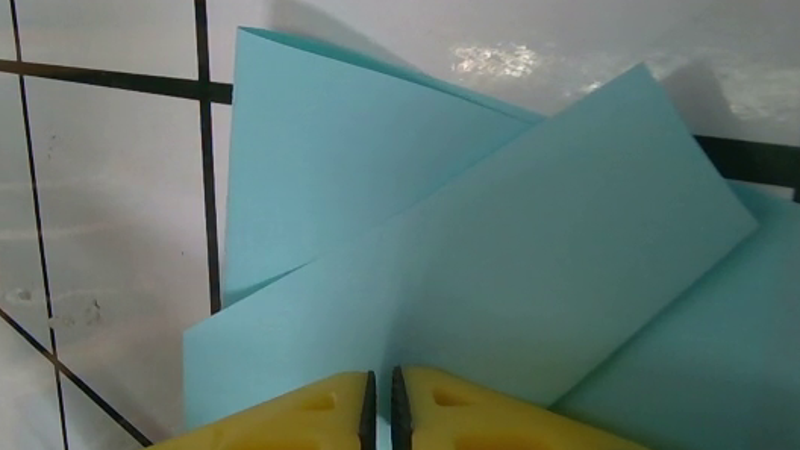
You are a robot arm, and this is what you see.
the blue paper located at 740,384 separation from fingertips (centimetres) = 5.0
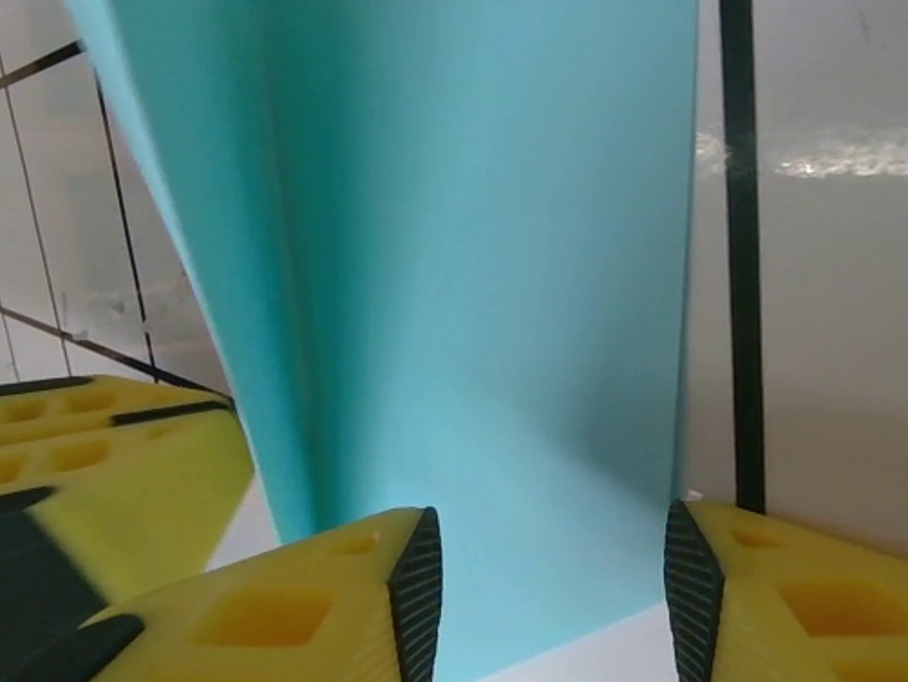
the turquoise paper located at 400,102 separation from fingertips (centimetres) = 7.2
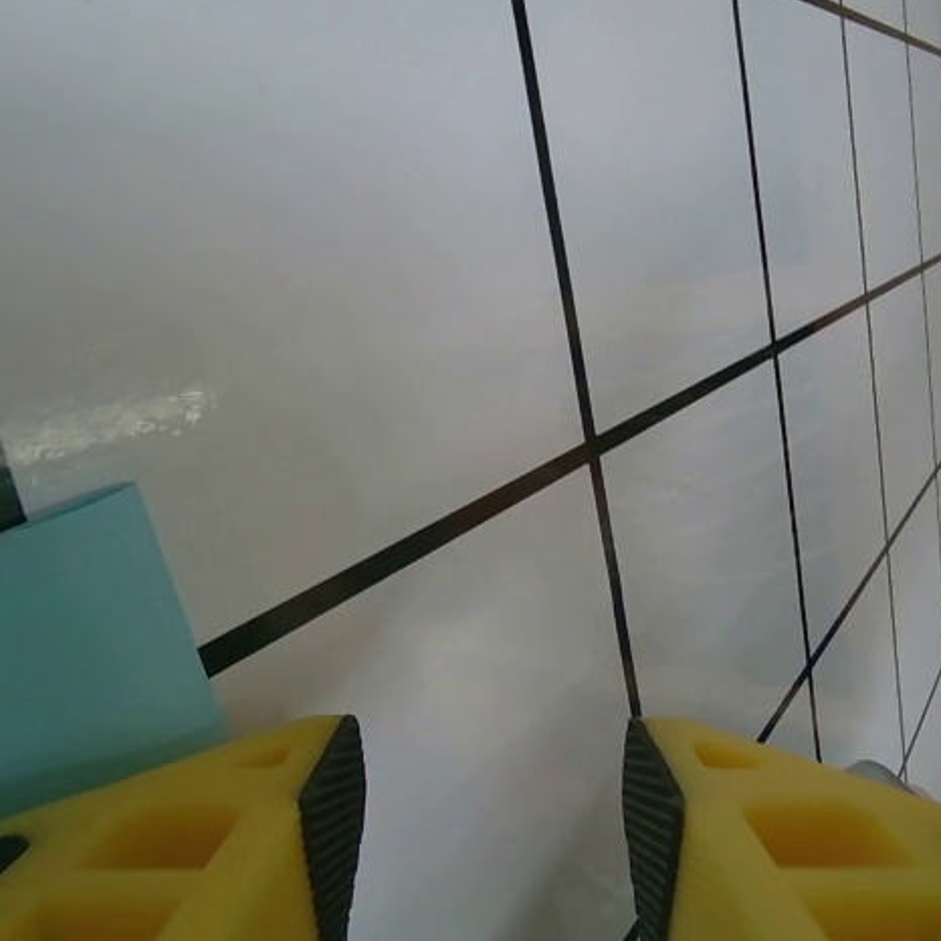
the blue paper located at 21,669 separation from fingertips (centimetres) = 5.1
